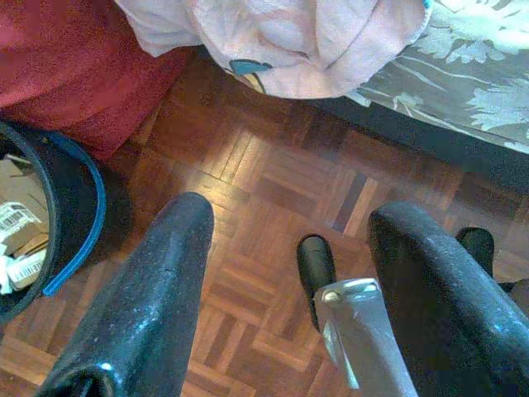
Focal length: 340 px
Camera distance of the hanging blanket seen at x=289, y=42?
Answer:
~13.0 inches.
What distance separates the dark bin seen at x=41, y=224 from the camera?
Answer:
~22.3 inches.
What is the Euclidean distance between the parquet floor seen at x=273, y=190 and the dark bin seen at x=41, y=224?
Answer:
~16.3 inches.
